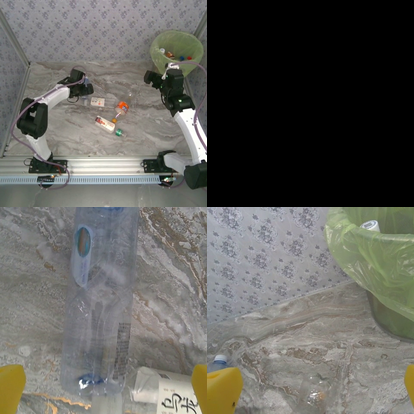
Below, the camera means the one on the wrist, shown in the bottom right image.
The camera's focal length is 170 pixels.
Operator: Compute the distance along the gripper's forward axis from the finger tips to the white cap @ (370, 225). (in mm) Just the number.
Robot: 225
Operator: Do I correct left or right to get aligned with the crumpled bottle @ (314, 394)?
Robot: left
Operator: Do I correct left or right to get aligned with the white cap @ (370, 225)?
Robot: right
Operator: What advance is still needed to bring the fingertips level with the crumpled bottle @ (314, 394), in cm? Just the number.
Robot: 19.3
